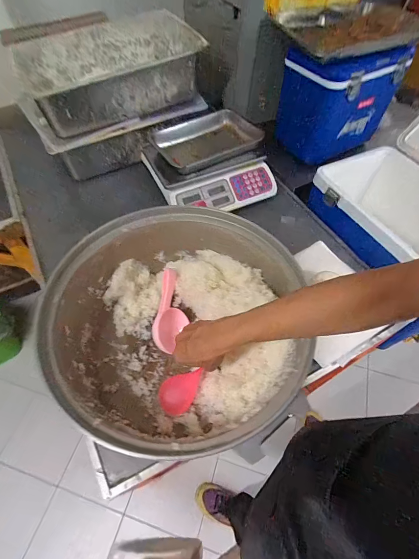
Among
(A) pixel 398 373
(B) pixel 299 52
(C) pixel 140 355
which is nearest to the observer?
(C) pixel 140 355

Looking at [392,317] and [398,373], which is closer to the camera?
[392,317]

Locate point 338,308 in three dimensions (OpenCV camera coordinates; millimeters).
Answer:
(172, 39, 404)

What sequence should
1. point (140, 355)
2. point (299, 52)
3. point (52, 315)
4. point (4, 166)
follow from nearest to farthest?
point (52, 315) → point (140, 355) → point (299, 52) → point (4, 166)

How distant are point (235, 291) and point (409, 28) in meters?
0.943

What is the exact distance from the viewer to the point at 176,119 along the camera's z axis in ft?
3.173

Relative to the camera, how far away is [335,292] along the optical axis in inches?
15.97

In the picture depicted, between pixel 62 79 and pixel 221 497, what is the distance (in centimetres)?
159.9

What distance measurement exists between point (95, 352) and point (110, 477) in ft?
0.795

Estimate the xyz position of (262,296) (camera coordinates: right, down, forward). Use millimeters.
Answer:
(103, 36, 589)

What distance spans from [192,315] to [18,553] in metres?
1.546

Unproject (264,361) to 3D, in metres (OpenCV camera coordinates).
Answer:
(0.103, 0.156, 0.561)

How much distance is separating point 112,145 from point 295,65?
0.583m

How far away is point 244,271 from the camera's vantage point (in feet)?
2.094

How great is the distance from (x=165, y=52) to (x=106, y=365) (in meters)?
1.127

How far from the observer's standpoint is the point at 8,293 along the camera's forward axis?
146.4cm

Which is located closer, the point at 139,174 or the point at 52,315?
the point at 52,315

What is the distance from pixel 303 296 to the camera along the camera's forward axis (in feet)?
1.398

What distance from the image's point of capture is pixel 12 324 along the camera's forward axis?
55.75 inches

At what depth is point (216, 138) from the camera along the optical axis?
99.6 centimetres

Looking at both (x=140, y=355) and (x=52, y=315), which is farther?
(x=140, y=355)

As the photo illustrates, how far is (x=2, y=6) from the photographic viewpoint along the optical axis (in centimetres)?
109.0

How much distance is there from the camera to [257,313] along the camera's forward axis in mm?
441
